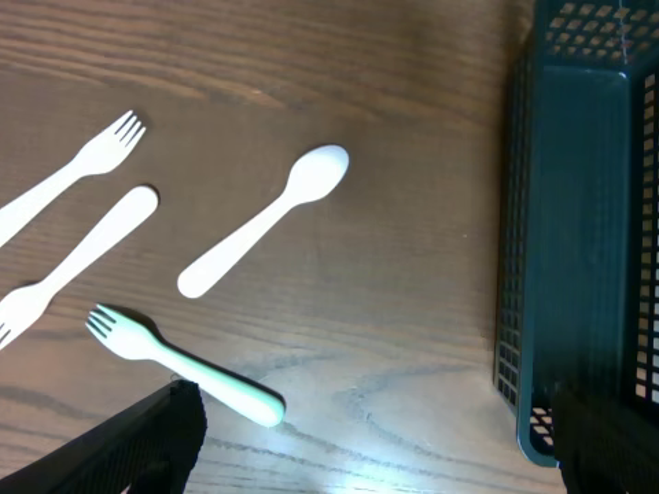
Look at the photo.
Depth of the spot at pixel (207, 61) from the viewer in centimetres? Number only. 34.9
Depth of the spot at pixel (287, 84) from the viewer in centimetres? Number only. 34.6
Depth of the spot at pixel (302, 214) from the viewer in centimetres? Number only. 34.1
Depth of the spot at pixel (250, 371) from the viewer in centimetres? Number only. 33.7
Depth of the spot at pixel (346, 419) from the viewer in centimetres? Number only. 33.4
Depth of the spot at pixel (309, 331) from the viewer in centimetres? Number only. 33.7
